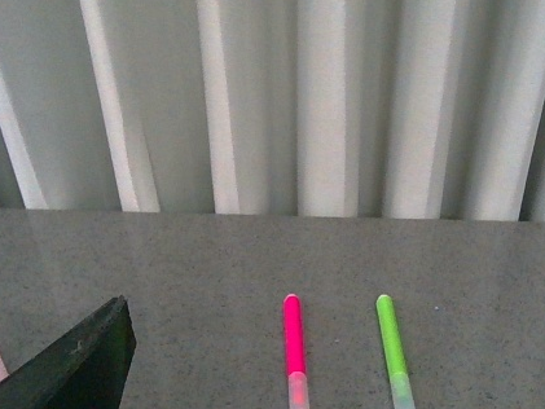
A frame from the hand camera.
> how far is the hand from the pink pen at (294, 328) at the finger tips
About 14.7 inches from the pink pen at (294, 328).
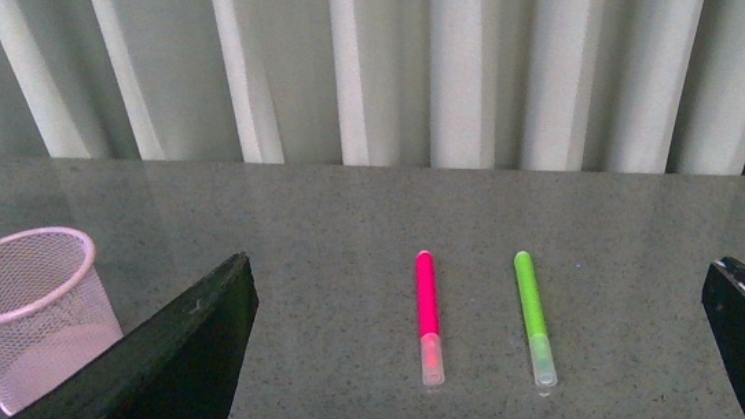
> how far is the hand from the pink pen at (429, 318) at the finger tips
About 13.7 inches from the pink pen at (429, 318).
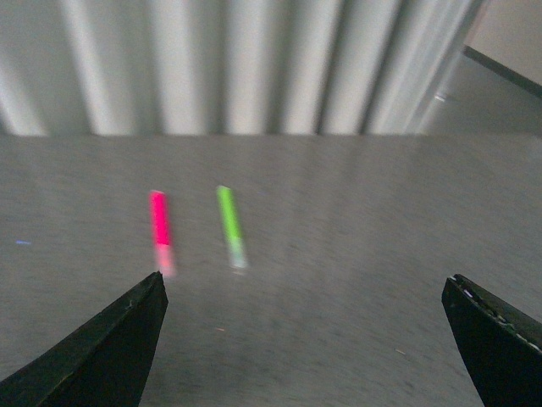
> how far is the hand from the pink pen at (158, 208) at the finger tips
About 14.5 inches from the pink pen at (158, 208).
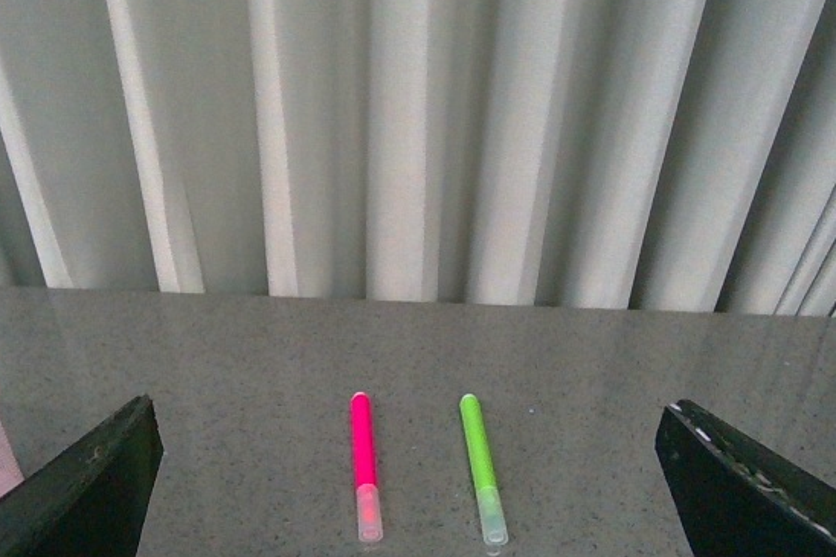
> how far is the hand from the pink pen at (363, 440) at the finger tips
About 14.4 inches from the pink pen at (363, 440).
